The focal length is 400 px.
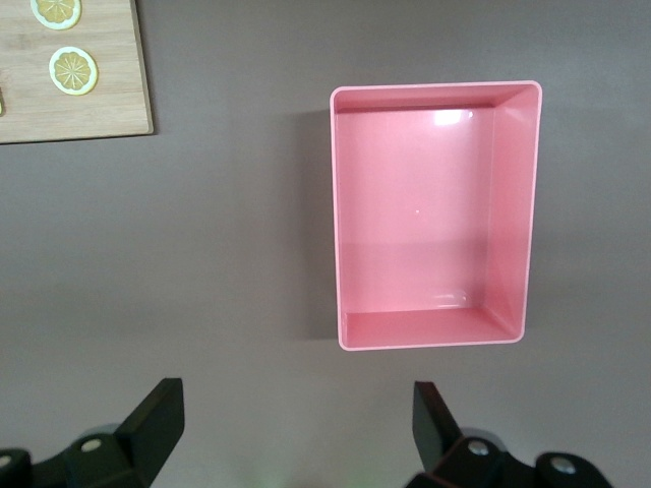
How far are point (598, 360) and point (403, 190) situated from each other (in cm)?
42.5

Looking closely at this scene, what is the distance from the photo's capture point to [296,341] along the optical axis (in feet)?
2.000

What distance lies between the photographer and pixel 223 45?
518 mm

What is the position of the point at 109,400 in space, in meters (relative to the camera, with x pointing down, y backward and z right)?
(0.247, -0.624, -0.350)

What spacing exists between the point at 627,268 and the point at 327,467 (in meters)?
0.573

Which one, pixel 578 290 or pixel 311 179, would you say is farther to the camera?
pixel 578 290

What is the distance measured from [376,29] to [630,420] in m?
0.738

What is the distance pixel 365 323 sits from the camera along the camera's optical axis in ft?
1.864

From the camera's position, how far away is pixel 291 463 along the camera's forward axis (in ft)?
2.154

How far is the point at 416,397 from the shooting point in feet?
0.469

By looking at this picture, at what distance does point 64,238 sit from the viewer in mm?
567

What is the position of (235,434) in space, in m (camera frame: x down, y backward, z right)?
(0.311, -0.643, -0.152)

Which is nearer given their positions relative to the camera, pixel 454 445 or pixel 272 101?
pixel 454 445

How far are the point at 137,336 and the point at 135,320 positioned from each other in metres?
0.025

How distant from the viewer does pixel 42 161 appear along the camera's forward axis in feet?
1.784

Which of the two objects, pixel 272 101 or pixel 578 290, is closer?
pixel 272 101

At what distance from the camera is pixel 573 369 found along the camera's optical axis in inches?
24.79
